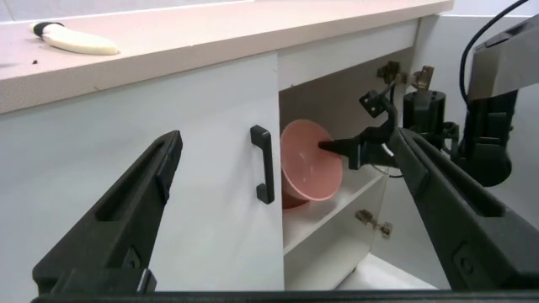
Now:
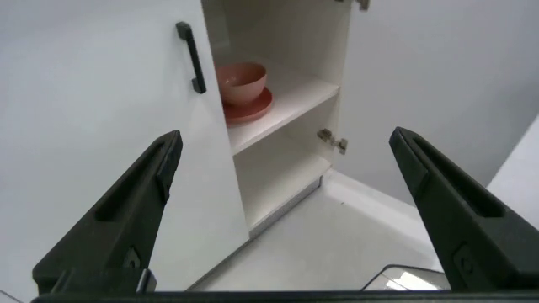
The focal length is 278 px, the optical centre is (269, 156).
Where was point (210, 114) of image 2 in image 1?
[270, 223]
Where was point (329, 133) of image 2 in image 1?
[370, 215]
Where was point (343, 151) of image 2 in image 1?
[386, 236]
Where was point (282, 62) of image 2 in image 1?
hidden
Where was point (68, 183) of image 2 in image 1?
out of view
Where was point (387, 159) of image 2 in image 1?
hidden
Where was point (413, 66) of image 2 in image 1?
hidden
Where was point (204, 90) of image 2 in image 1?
[271, 200]
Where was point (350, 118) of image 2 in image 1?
[397, 202]
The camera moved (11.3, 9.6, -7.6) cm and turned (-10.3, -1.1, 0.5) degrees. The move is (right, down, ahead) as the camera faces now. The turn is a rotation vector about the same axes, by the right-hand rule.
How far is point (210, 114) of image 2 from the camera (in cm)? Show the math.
Same point in image 1: (270, 223)
Lens distortion: small
Without the rotation = (270, 223) rotated by (10.3, 1.1, -0.5) degrees = (276, 172)
Shift in x = 276 - 210 = 66 px
Pixels from centre = 276 - 269 = 7 px
Depth = (focal length × move right - pixels from centre × move ahead) / shift = (278 × 11.3 - 7 × (-7.6)) / 66 = (3141.4 - (-53.2)) / 66 = 3194.6 / 66 = 48.4 cm
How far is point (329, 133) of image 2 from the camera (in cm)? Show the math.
Same point in image 1: (370, 215)
Lens distortion: small
Without the rotation = (370, 215) rotated by (10.3, 1.1, -0.5) degrees = (374, 164)
Shift in x = 374 - 329 = 45 px
Pixels from centre = 374 - 269 = 105 px
Depth = (focal length × move right - pixels from centre × move ahead) / shift = (278 × 11.3 - 105 × (-7.6)) / 45 = (3141.4 - (-798)) / 45 = 3939.4 / 45 = 87.5 cm
